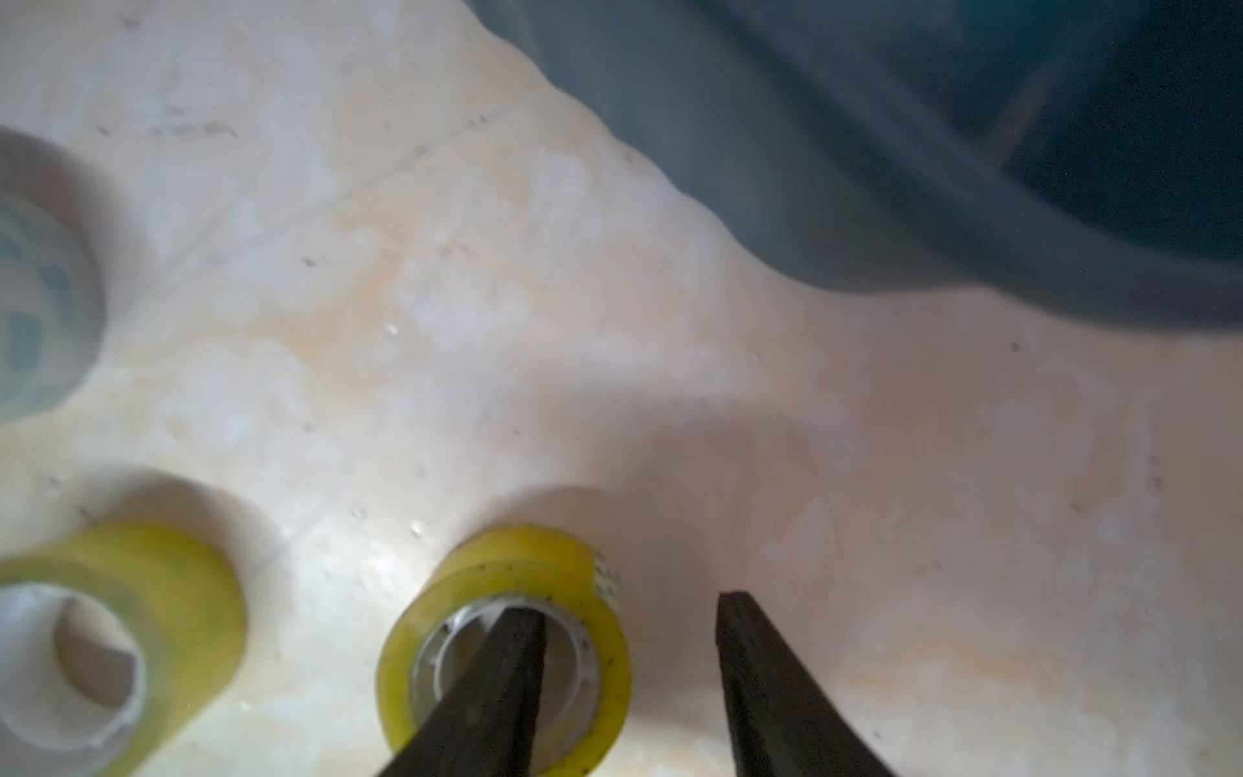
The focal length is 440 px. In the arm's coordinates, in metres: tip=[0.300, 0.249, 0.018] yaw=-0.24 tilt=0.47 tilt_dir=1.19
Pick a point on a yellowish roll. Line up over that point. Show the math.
Yellowish roll: at (537, 568)
Where the gripper would land: (623, 633)
Offset right in the image ≈ -0.018 m
Offset up in the image ≈ 0.017 m
Image right, in the arm's axes = (cos(yaw), sin(yaw)) = (cos(-0.24), sin(-0.24)) = (0.971, -0.238)
Image up, in the arm's axes = (-sin(yaw), cos(yaw)) = (0.238, 0.971)
Move = offset right × image right + offset up × image up = -0.018 × (0.971, -0.238) + 0.017 × (0.238, 0.971) = (-0.013, 0.021) m
New position = tip + move = (0.300, 0.249) + (-0.013, 0.021) = (0.287, 0.270) m
Length of the move = √((-0.013)² + 0.021²) = 0.025 m
Lined up before the move (within 0.02 m)? 0.025 ≥ 0.02, so no
